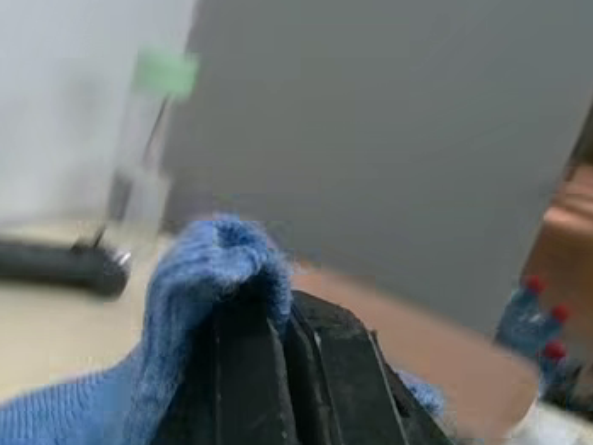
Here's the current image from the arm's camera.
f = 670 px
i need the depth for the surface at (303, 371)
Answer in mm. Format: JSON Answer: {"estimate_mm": 73}
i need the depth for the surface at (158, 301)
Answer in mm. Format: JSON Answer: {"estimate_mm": 77}
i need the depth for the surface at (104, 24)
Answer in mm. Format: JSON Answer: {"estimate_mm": 827}
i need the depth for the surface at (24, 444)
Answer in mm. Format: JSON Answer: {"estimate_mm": 108}
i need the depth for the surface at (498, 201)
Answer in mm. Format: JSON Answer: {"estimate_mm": 876}
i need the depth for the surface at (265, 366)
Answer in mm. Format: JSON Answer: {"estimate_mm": 69}
